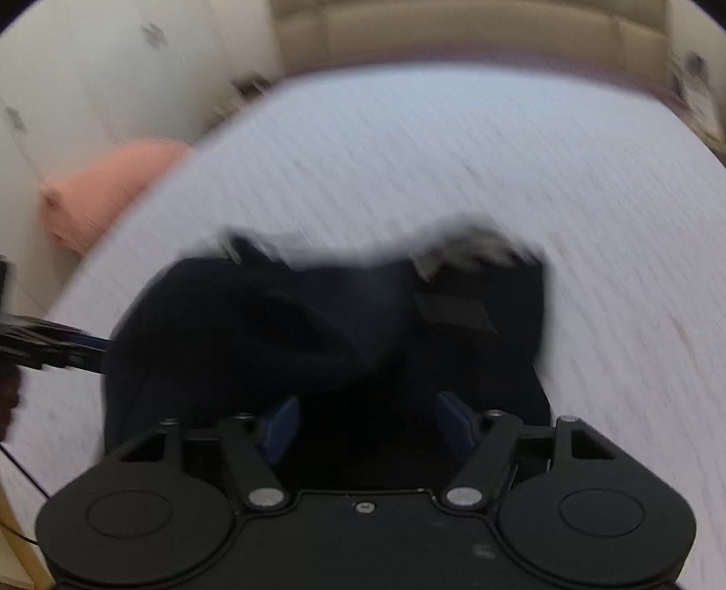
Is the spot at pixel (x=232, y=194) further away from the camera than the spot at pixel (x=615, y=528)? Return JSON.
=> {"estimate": true}
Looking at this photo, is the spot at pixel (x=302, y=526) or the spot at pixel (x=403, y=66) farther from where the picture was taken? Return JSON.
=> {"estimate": "spot at pixel (x=403, y=66)"}
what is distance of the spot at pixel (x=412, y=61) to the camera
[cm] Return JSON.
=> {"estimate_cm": 115.0}
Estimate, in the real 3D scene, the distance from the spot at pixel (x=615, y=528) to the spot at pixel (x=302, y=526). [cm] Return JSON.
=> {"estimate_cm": 5.7}
